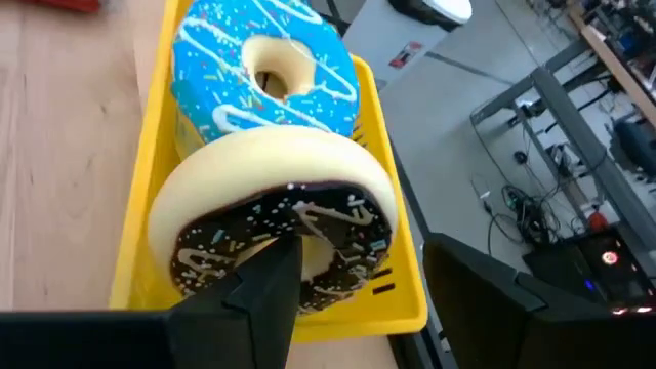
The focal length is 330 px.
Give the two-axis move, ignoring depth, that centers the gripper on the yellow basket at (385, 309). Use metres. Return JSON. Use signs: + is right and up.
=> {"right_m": 0.014, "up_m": -0.046}
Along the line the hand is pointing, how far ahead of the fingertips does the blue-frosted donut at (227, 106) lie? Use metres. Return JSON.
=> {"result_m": 0.020}
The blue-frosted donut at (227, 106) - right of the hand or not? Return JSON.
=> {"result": false}
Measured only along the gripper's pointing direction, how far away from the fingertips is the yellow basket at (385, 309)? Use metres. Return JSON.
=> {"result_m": 0.022}
